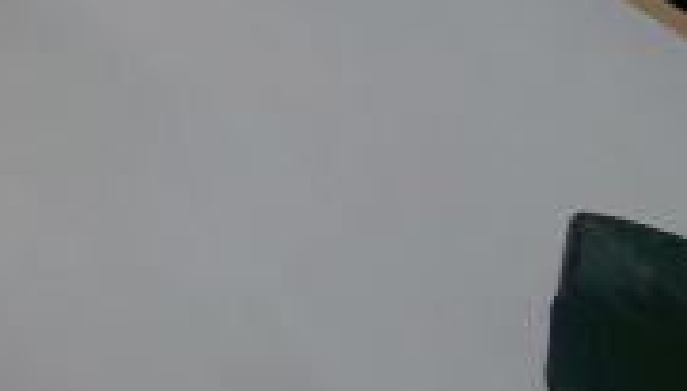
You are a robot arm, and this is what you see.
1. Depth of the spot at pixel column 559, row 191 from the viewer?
27.7 cm
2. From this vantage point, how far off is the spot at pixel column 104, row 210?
19.0 cm
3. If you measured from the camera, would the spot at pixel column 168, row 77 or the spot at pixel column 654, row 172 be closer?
The spot at pixel column 168, row 77
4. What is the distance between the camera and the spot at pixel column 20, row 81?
21.1 cm
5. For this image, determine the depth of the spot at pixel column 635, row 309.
8.8 cm
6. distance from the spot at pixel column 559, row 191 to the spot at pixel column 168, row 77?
12.8 cm
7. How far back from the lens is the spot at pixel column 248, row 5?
28.7 cm
